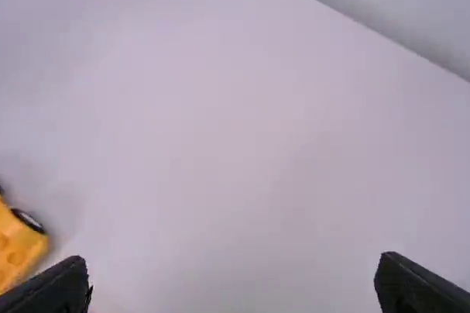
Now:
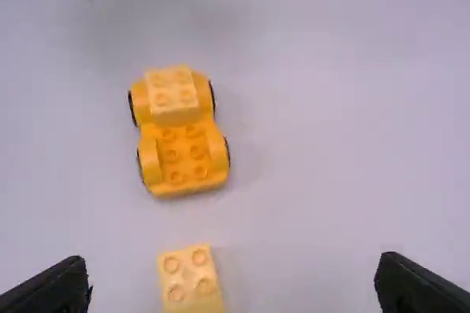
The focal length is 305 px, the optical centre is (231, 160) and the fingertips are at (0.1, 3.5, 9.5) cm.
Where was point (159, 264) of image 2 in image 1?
out of view
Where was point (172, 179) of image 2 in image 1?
out of view
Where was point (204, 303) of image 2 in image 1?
out of view
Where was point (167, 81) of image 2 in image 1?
out of view
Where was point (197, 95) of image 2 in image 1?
out of view
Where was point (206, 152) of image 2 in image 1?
[5, 238]
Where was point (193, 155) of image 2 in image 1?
out of view
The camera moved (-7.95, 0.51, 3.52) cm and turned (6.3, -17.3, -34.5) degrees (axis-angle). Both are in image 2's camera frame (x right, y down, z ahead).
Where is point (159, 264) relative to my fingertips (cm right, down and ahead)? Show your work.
Same point in image 1: out of view, so can't triangulate
Depth by eye ≈ 17.2 cm
Right of the camera = (x − centre x) × depth / focal length = (159 − 231) × 17.2 / 305 = -4.1 cm
Down from the camera = (y − centre y) × depth / focal length = (264 − 160) × 17.2 / 305 = 5.9 cm
From the fingertips = (right, down, depth) − fingertips = (-4.1, 5.9, 17.2) − (0.1, 3.5, 9.5) = (-4.2, 2.4, 7.7) cm
Between the fingers? no
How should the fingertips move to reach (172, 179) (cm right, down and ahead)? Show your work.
Same point in image 1: out of view, so can't triangulate
Depth by eye ≈ 19.2 cm
Right of the camera = (x − centre x) × depth / focal length = (172 − 231) × 19.2 / 305 = -3.7 cm
Down from the camera = (y − centre y) × depth / focal length = (179 − 160) × 19.2 / 305 = 1.2 cm
From the fingertips = (right, down, depth) − fingertips = (-3.7, 1.2, 19.2) − (0.1, 3.5, 9.5) = (-3.8, -2.3, 9.7) cm
Between the fingers? no
